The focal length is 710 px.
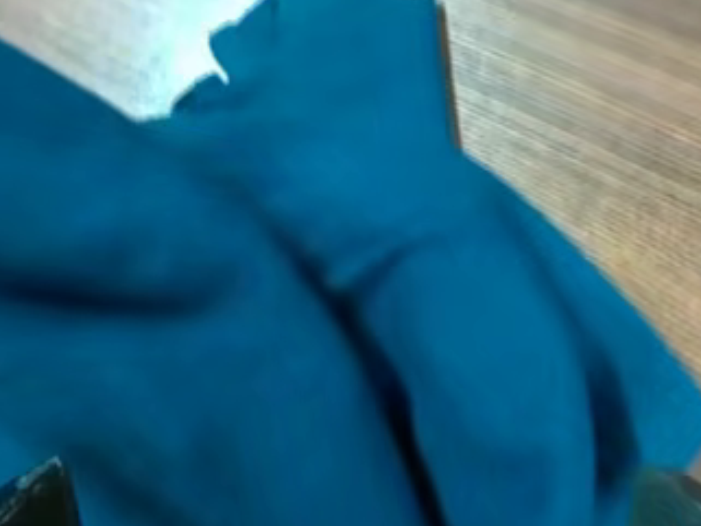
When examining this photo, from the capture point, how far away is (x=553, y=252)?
208mm

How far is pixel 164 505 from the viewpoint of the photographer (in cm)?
21.9

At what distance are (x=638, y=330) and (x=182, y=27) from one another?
0.199 meters

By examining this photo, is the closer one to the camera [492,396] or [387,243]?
[492,396]

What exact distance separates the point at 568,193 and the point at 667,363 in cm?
5.6

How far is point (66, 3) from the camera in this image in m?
0.298

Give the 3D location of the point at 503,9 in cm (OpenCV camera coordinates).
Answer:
(5.1, -8.4, 23.0)

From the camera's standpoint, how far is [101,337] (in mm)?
231

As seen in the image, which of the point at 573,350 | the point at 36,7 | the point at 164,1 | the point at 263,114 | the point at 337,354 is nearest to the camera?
the point at 573,350

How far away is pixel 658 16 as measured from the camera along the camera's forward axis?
0.213 meters

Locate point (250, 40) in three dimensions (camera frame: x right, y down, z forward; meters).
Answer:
(-0.036, -0.081, 0.257)

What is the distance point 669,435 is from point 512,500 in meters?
0.046

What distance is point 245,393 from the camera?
0.733 feet

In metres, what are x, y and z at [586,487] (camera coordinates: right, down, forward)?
(0.063, 0.060, 0.189)

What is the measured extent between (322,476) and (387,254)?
70 mm

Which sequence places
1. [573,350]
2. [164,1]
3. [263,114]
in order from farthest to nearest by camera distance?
[164,1] > [263,114] > [573,350]

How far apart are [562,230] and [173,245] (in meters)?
0.124

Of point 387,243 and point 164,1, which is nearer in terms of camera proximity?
point 387,243

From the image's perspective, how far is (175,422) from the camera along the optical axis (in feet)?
0.735

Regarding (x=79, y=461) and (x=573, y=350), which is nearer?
(x=573, y=350)

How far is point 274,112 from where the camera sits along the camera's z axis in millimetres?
245

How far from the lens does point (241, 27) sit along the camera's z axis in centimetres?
25.9

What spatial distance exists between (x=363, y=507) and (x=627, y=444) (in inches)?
3.02
